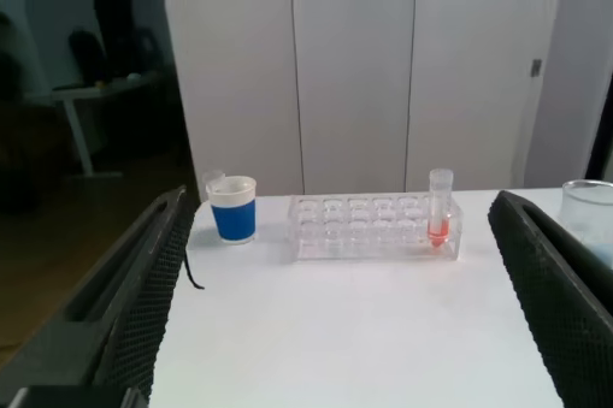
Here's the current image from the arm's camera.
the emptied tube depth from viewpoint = 518 millimetres
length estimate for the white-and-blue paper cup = 106 millimetres
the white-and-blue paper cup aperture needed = 64 millimetres
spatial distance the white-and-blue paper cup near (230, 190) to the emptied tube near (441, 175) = 317 millimetres
